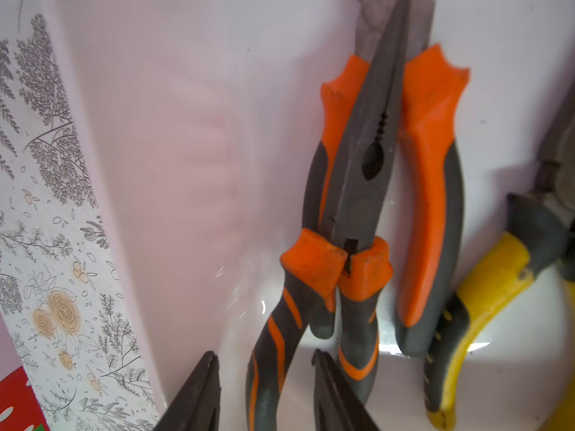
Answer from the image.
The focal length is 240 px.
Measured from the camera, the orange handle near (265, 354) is 86 millimetres away.
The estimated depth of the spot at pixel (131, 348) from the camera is 176 millimetres.
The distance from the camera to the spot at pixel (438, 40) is 88 millimetres.
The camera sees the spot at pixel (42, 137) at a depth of 152 millimetres.
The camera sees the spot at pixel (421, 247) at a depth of 90 millimetres.
